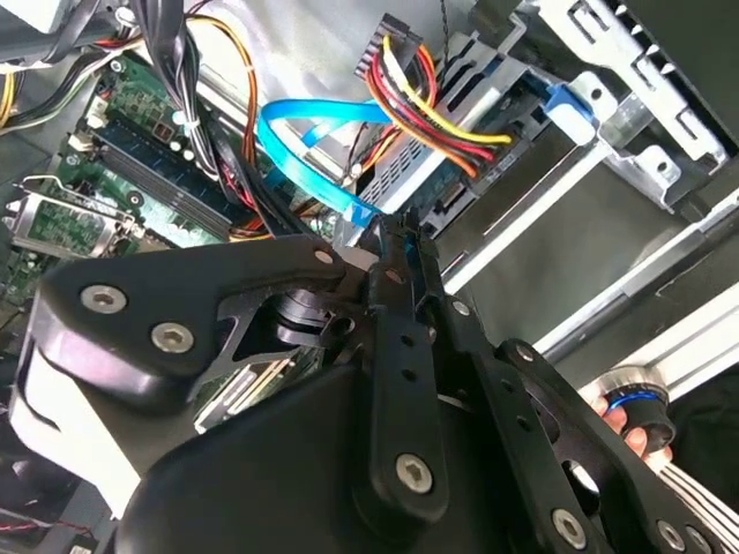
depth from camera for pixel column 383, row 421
Around 0.069 meters
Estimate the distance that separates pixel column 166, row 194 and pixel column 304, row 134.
Around 0.106 meters
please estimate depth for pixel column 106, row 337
Around 0.064 meters
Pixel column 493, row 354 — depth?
Around 0.115 meters
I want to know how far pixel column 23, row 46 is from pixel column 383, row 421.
Around 0.207 meters
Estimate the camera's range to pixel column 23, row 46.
Around 0.177 meters
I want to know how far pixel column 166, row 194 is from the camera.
Around 0.294 meters
